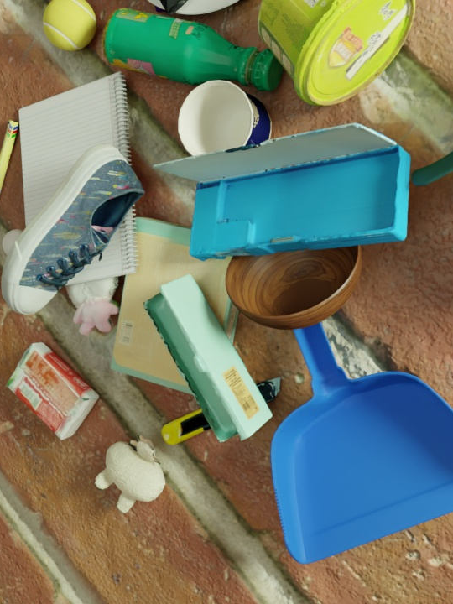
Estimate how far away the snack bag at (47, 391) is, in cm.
102.1
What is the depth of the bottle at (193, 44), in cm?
87.7
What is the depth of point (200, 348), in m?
0.808
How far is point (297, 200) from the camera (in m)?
0.720
